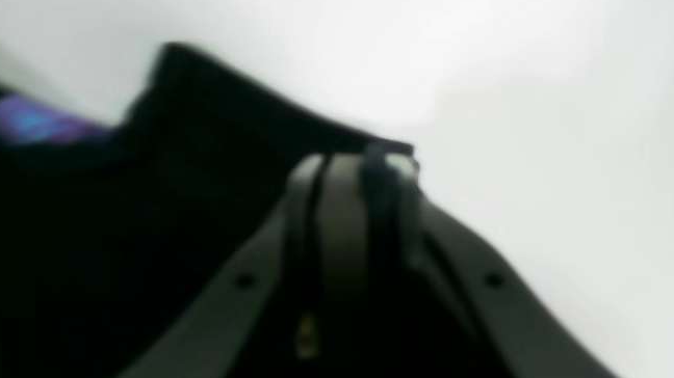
camera range to the surface at 429,233: 9.6 centimeters
sensor-to-surface at 537,42 distance: 17.8 centimeters
camera depth of the surface at 535,79: 17.7 centimeters
measured depth of the surface at 481,23: 18.3 centimeters
Euclidean distance the surface at 495,61 to the surface at 537,42: 1.4 centimeters
sensor-to-surface at 428,52 distance: 18.8 centimeters
the surface at 495,61 z-depth: 18.1 centimeters
